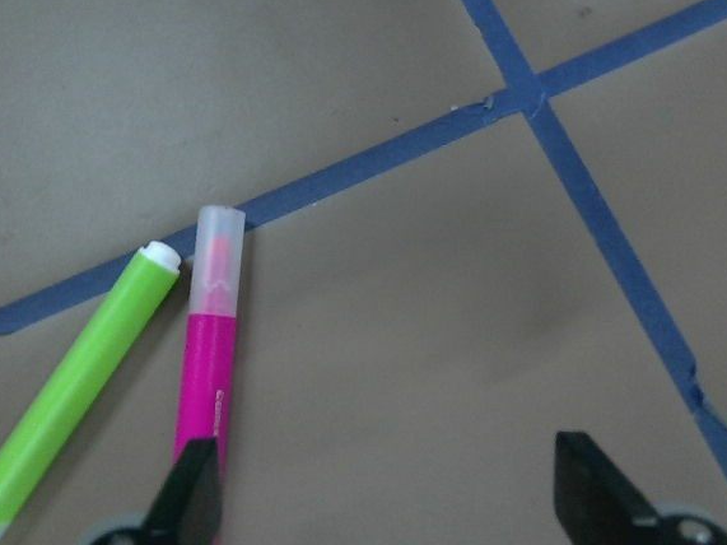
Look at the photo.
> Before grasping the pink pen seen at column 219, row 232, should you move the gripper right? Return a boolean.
false
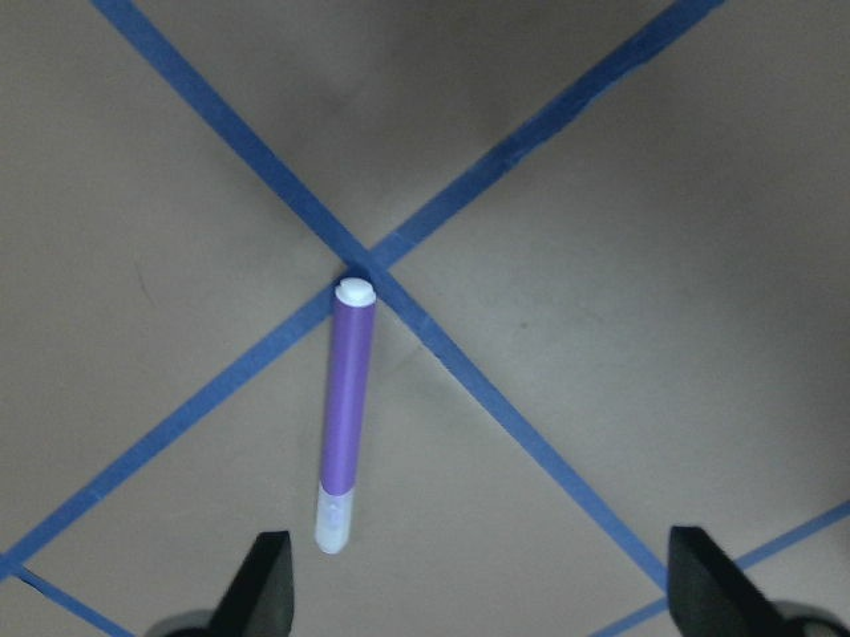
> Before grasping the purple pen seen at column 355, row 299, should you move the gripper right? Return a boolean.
false
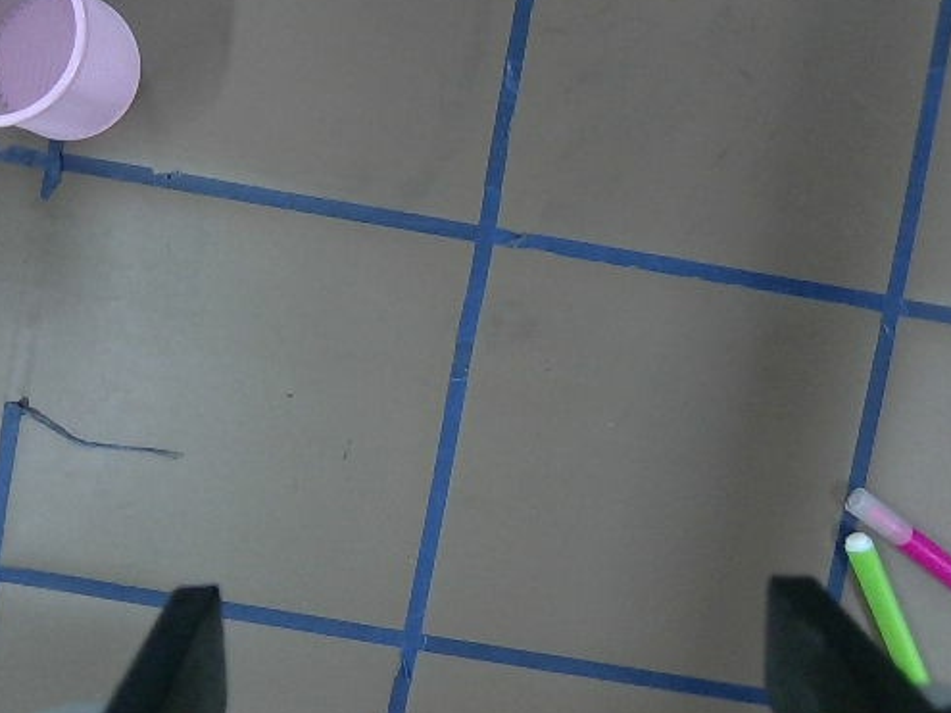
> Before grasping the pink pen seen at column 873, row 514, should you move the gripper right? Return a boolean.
true
